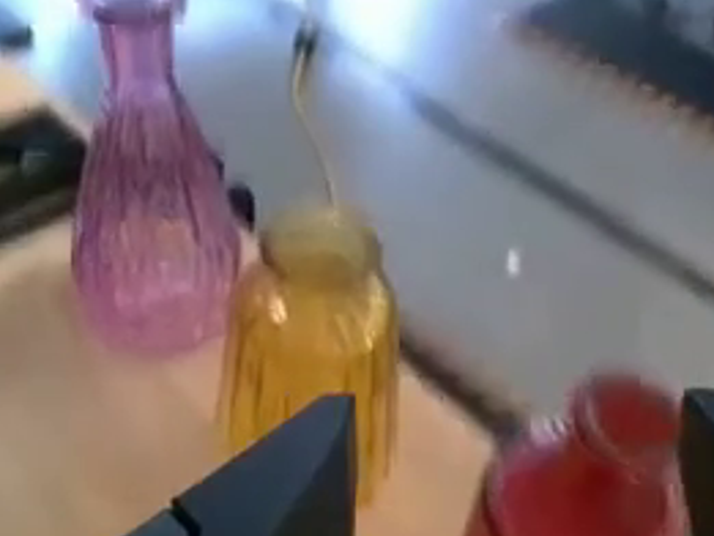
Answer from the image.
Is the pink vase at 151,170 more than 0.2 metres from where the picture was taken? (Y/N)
Y

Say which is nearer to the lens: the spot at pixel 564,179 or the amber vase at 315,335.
the amber vase at 315,335

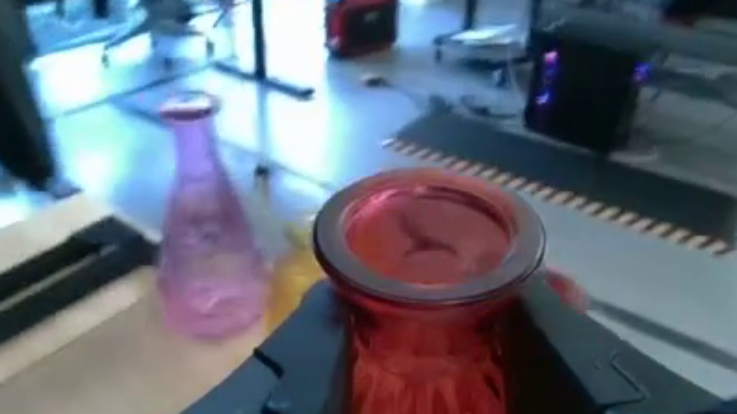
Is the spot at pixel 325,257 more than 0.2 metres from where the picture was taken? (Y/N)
N

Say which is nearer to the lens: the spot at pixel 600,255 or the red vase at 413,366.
the red vase at 413,366

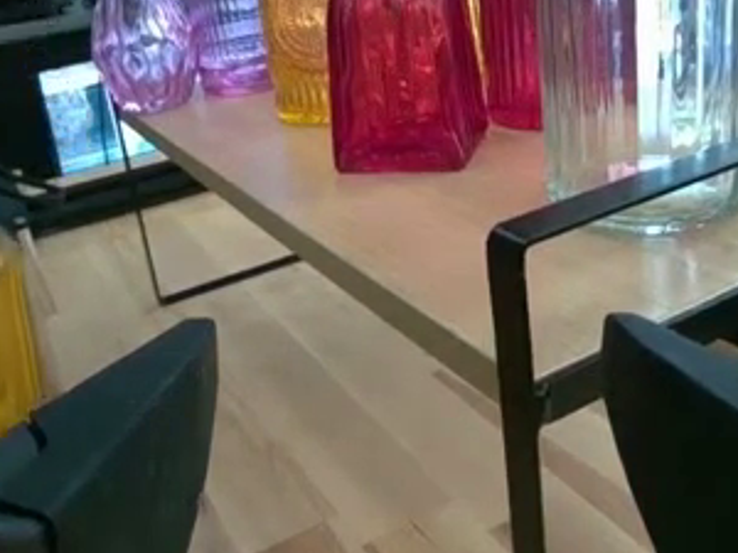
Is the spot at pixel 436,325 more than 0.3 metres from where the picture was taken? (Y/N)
N

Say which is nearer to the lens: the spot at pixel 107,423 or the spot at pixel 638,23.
the spot at pixel 107,423

